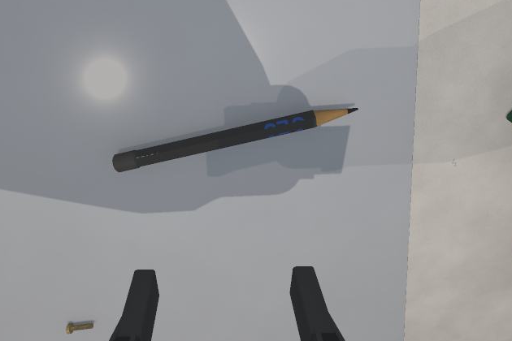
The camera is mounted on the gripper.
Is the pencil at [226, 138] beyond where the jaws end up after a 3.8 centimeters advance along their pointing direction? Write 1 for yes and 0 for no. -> 1
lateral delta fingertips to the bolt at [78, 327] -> left by 11.4 centimeters
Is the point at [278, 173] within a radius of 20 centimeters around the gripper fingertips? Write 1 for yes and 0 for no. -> 1
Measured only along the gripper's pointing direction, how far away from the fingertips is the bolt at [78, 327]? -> 6.4 centimeters
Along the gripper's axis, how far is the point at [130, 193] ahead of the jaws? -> 7.4 centimeters
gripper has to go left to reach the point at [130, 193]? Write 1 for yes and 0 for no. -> 1
